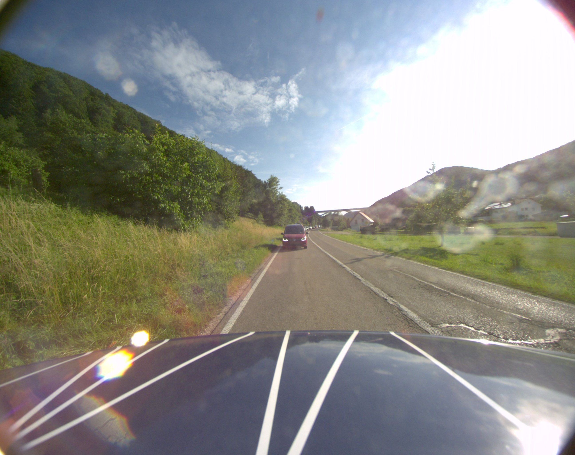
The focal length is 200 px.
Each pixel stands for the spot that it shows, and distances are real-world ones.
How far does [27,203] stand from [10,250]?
156 inches

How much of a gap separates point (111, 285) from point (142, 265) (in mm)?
972

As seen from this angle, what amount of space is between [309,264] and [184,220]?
7779 mm

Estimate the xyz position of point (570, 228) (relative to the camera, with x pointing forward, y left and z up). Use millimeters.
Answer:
(28467, -39691, 148)

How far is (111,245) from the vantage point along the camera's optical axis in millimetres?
5991

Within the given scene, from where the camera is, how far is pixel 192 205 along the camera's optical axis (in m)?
12.1

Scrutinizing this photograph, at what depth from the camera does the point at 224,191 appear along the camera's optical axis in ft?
63.3

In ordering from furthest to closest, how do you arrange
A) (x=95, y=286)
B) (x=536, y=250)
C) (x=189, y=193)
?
(x=536, y=250) → (x=189, y=193) → (x=95, y=286)

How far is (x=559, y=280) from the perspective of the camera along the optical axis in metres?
6.35

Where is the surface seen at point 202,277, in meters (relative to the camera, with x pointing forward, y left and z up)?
(6.27, 2.67, -1.48)

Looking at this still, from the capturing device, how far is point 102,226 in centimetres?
749

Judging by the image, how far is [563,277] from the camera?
6.77 metres

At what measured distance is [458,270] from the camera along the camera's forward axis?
7.31 metres

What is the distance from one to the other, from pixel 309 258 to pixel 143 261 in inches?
290

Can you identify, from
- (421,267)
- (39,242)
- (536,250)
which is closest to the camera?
(39,242)

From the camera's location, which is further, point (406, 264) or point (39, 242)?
point (406, 264)

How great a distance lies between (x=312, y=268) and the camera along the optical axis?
7972 millimetres

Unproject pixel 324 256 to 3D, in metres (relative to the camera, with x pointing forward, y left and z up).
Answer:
(10.92, -1.95, -1.47)

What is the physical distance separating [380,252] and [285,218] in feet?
152

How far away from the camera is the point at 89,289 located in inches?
151

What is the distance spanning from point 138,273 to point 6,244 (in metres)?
2.35

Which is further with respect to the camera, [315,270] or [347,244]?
[347,244]

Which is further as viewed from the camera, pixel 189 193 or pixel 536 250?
pixel 536 250
